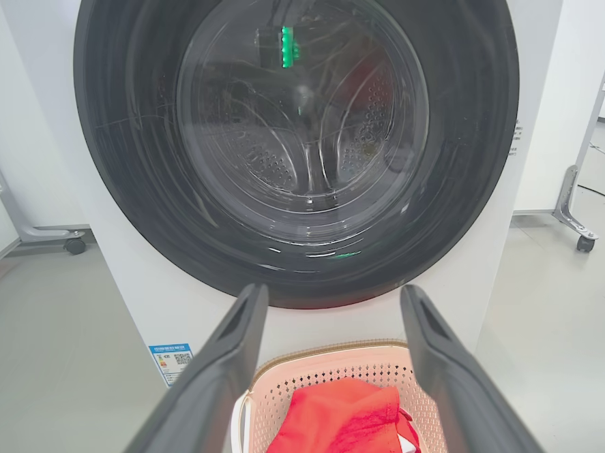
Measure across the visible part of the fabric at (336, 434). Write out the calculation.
Real size ≈ 18.4 cm
Edges: (277, 434), (416, 434)
Apparent size = 416 − 277 = 139 px
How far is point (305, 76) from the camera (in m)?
0.382
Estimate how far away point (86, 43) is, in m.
0.294
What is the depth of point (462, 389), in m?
0.064
